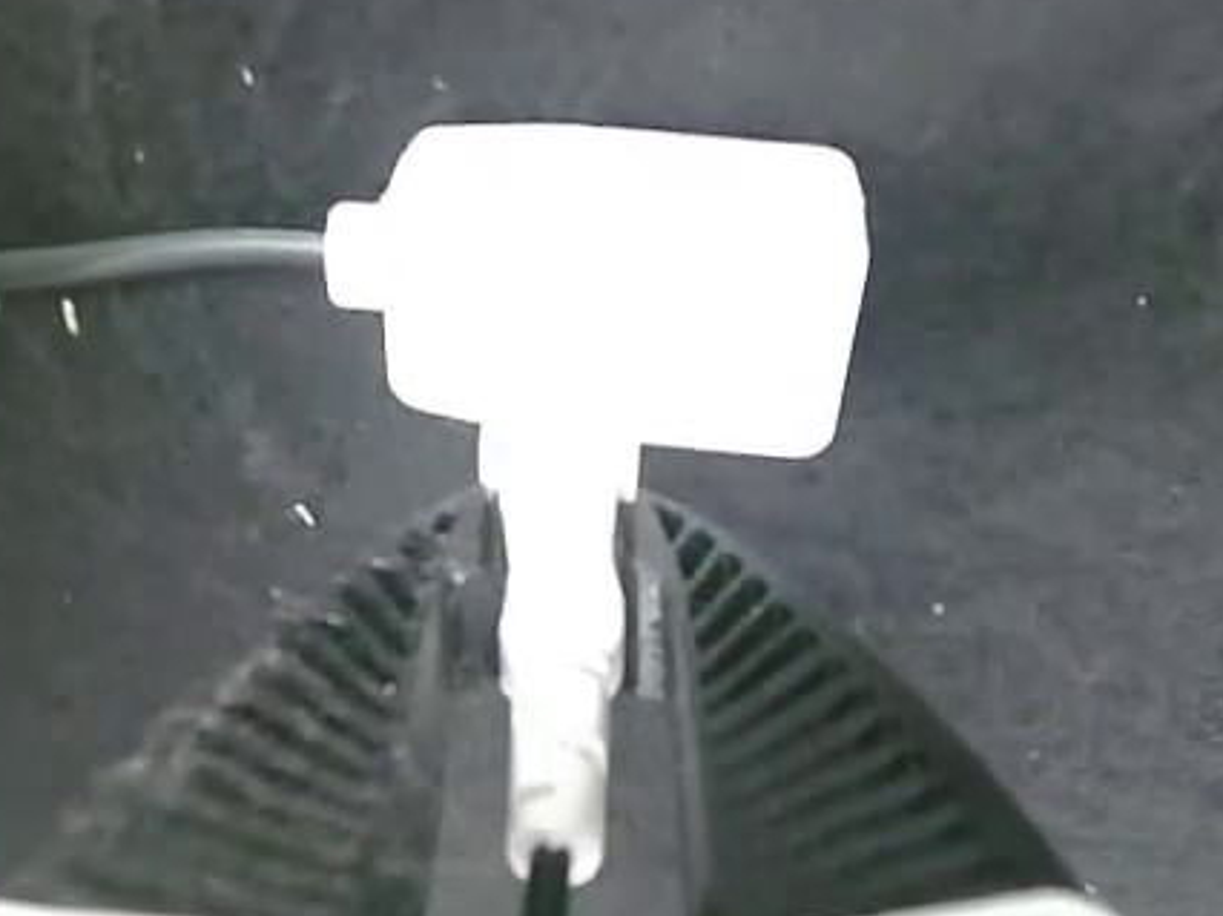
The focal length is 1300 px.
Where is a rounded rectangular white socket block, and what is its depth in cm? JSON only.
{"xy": [624, 288], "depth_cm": 12.5}
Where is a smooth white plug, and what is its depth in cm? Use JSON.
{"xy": [558, 690], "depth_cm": 11.8}
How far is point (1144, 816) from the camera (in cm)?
19.9
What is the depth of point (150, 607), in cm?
18.4
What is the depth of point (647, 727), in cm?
19.3
